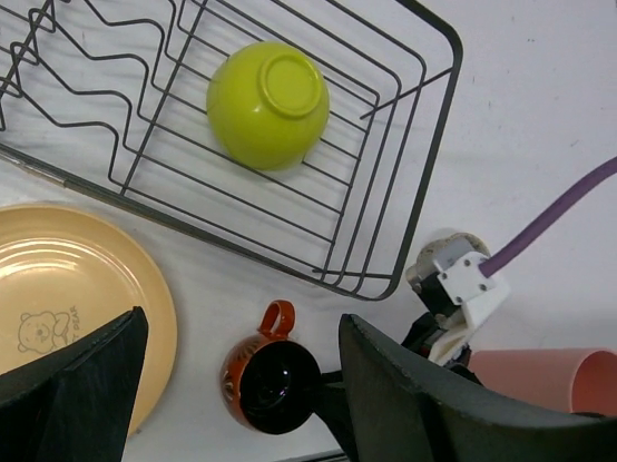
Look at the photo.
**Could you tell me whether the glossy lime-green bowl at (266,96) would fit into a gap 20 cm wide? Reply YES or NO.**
YES.

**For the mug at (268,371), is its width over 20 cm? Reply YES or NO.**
NO.

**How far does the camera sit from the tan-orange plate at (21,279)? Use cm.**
33.6 cm.

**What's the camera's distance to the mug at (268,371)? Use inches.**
14.7 in.

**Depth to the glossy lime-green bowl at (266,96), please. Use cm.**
33.6 cm.

